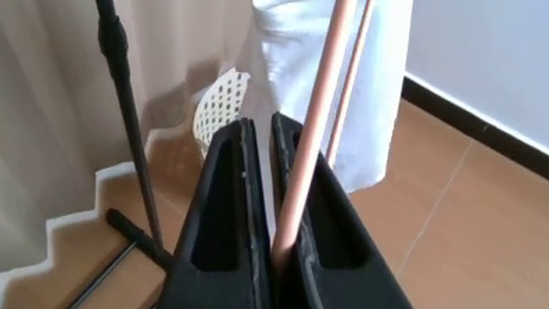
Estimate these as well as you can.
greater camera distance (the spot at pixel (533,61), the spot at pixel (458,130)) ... the spot at pixel (458,130)
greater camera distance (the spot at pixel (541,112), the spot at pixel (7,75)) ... the spot at pixel (541,112)
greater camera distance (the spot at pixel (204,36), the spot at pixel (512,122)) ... the spot at pixel (512,122)
